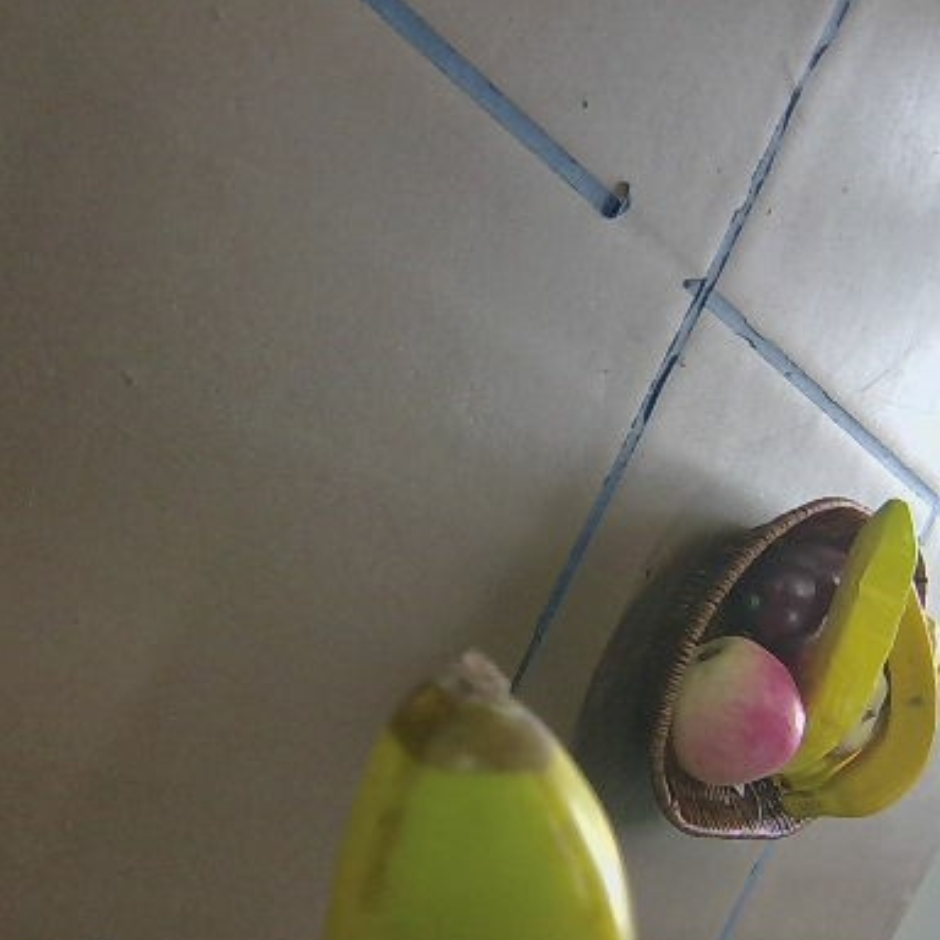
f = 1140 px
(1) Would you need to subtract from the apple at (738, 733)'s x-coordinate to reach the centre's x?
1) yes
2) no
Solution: 1
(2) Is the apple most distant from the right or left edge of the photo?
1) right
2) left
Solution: 2
